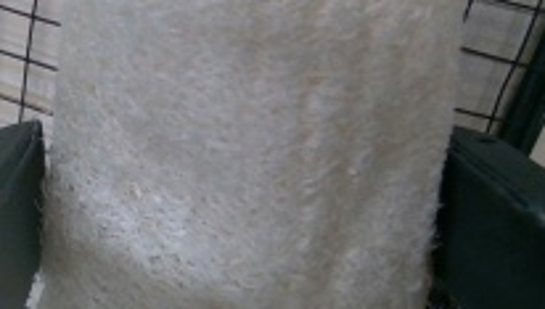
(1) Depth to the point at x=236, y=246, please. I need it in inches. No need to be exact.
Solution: 3
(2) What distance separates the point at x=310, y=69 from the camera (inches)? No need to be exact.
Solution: 3
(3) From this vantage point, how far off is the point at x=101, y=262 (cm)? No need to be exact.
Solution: 8
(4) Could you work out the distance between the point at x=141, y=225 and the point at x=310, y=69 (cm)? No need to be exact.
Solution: 3
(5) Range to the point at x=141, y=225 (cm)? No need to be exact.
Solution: 7
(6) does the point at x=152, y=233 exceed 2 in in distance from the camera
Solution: Yes.
